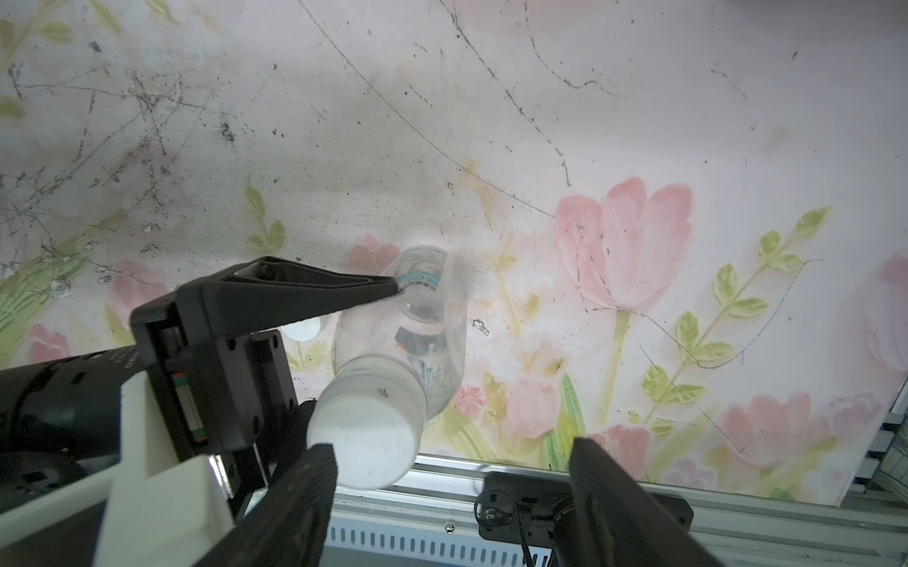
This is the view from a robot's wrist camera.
(1) How far do I shift left or right to line up with the white cap at [370, 406]?
Solution: Left by 2.7 cm
(2) Before grasping the bottle at [398, 349], does the gripper need to go left?
Solution: Yes
(3) How much further along its pointing direction must the tool tip go to reach the level of the bottle at [398, 349]?
Solution: Approx. 4.5 cm
(4) In the wrist cam, what up/down offset separates the end effector's pointing axis from the white cap at [370, 406]?
Solution: Up by 0.3 cm
